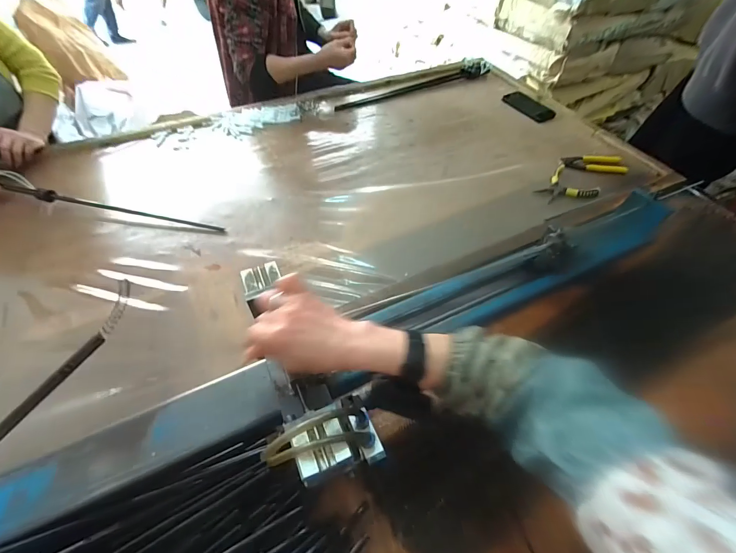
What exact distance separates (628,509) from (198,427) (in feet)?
1.419

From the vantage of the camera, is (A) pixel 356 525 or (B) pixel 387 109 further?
(B) pixel 387 109

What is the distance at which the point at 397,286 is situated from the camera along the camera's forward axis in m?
0.623

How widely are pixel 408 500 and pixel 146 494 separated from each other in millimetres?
306

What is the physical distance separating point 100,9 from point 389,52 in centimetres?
173.4

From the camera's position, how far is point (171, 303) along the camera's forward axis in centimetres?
62.5

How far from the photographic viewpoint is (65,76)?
1725mm

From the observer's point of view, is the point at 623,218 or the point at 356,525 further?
the point at 623,218

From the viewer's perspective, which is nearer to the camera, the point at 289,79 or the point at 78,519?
the point at 78,519

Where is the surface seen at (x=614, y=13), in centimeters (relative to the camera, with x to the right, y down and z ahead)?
(102.6, -109.3, 139.9)

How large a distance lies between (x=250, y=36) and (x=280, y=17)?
0.105 meters

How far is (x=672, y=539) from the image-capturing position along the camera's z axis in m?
0.188

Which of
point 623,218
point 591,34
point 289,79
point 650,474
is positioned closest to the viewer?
point 650,474

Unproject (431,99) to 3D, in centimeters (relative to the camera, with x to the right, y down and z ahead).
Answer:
(20.9, -57.7, 110.0)

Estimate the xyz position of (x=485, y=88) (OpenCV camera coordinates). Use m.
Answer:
(0.391, -0.627, 1.126)

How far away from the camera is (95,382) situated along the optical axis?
1.681ft

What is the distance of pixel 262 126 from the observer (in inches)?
37.53

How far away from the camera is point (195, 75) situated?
1.999 m

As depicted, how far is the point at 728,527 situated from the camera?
0.179 metres

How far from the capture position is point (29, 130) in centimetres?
85.2

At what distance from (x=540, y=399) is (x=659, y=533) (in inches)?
4.36

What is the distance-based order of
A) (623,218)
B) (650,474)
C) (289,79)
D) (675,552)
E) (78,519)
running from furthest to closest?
(289,79)
(623,218)
(78,519)
(650,474)
(675,552)

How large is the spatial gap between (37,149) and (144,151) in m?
0.225
